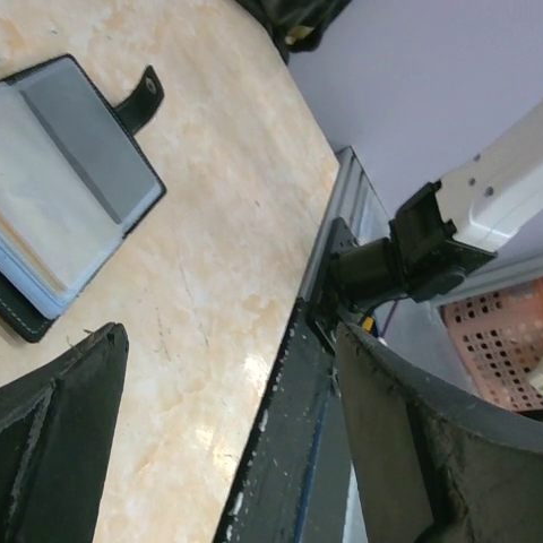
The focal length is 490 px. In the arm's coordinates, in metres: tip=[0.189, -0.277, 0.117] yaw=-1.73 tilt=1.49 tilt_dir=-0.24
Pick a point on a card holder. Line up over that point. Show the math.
Card holder: at (9, 192)
Spot straight below the gripper: (39, 409)
Gap right in the picture ≈ -0.047 m
Gap up in the picture ≈ 0.083 m
Picture right, in the arm's axes = (cos(yaw), sin(yaw)) = (cos(-1.73), sin(-1.73)) = (-0.159, -0.987)
Picture up, in the arm's axes = (-sin(yaw), cos(yaw)) = (0.987, -0.159)
Move = gap right × picture right + gap up × picture up = -0.047 × (-0.159, -0.987) + 0.083 × (0.987, -0.159) = (0.089, 0.033) m
New position = tip + move = (0.189, -0.277) + (0.089, 0.033) = (0.278, -0.244) m
Distance to move = √(0.089² + 0.033²) = 0.095 m
Lined up before the move (within 0.02 m)? 0.095 ≥ 0.02, so no
